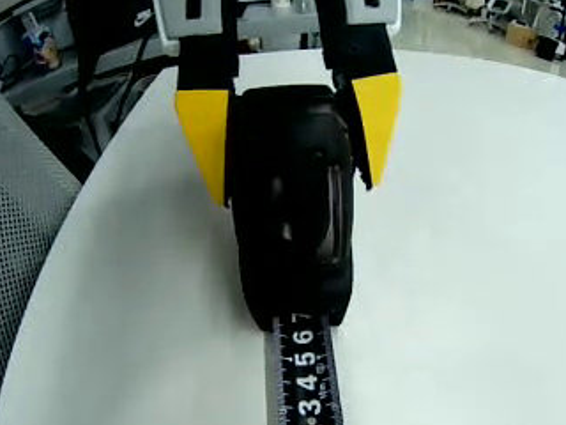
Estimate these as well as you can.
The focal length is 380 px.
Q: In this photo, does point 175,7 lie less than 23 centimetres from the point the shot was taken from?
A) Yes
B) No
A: A) Yes
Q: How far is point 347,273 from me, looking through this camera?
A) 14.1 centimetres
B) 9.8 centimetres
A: A) 14.1 centimetres
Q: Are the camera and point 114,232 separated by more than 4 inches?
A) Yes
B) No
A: A) Yes
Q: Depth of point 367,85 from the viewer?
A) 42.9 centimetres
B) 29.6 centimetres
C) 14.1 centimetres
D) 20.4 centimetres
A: C) 14.1 centimetres
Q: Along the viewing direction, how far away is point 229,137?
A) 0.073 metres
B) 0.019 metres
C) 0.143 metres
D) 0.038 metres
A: C) 0.143 metres
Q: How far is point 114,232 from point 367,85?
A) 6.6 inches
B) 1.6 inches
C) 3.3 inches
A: A) 6.6 inches
